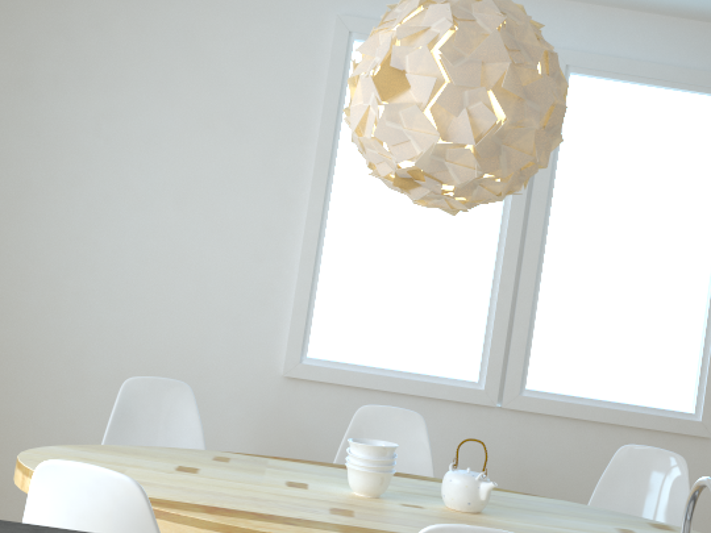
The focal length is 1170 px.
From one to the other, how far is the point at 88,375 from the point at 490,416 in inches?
68.4

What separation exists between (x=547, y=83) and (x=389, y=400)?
2236 mm

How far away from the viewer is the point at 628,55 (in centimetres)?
509

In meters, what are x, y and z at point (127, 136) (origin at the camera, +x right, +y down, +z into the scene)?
(-0.99, -0.56, 5.03)

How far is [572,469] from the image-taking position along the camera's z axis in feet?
16.6

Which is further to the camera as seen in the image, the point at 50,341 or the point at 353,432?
the point at 50,341

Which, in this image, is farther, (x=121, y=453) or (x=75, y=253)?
(x=75, y=253)

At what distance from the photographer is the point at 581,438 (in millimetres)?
5071

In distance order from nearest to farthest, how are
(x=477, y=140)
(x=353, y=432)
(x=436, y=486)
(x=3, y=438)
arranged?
(x=477, y=140) < (x=436, y=486) < (x=353, y=432) < (x=3, y=438)

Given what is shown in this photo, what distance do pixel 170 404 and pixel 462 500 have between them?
1297 mm

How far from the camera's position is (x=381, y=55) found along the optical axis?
3.14 meters

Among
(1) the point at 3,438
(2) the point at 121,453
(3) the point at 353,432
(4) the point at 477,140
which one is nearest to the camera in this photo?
(4) the point at 477,140

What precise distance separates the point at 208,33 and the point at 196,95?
0.27 m

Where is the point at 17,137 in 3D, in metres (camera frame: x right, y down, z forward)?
(-1.45, -0.56, 5.02)

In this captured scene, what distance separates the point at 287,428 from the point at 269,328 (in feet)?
1.43

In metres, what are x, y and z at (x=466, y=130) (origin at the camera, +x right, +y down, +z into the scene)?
(0.29, -0.36, 3.06)

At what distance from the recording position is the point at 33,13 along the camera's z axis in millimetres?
5022

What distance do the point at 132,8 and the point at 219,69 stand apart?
1.50 ft

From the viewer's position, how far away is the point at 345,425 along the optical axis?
5.05 metres

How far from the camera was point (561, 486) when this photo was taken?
5.07 meters

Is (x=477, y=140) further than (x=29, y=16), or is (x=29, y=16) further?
(x=29, y=16)

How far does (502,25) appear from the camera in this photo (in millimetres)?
3106

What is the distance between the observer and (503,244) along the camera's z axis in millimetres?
5040
